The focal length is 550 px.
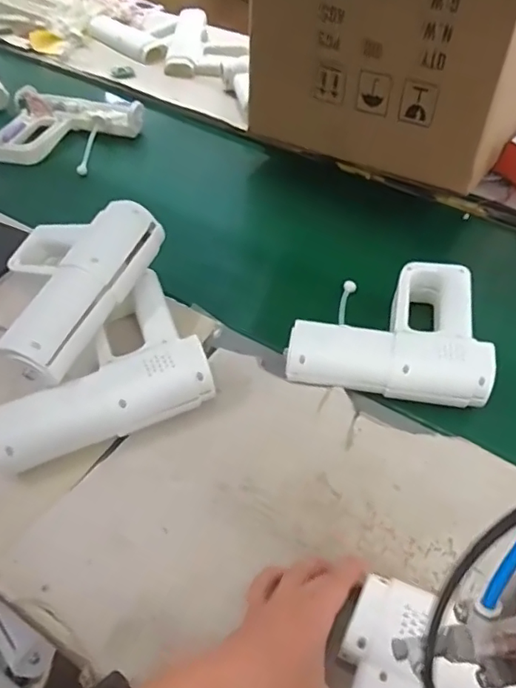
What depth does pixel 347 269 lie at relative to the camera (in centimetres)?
92.1

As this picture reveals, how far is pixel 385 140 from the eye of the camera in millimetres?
764

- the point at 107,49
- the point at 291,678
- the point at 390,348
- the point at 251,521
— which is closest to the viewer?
the point at 291,678

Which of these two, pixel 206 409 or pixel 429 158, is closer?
pixel 206 409

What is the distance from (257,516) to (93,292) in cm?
26.3

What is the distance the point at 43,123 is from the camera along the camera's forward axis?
36.86 inches

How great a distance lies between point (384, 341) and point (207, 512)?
24.4cm

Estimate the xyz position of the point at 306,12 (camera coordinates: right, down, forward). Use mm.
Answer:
(65, -437, 731)

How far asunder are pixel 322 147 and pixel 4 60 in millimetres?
891

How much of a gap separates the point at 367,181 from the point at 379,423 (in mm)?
469

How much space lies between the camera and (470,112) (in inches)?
27.15

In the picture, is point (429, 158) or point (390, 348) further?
point (429, 158)

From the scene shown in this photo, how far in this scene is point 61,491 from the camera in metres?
0.521

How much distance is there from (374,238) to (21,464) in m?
0.625

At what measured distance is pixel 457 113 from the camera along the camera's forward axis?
698 millimetres

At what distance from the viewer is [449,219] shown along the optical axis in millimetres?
850

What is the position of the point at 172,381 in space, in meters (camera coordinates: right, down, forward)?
(-0.081, 0.036, 0.528)

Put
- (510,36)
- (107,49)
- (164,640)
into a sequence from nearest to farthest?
(164,640) < (510,36) < (107,49)

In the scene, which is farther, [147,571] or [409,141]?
[409,141]

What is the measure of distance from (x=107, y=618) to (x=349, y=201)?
2.262 ft

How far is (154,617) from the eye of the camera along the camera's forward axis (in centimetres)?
44.5

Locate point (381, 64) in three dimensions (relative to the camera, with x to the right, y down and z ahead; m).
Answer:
(0.159, -0.359, 0.711)

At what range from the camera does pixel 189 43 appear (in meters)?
1.131
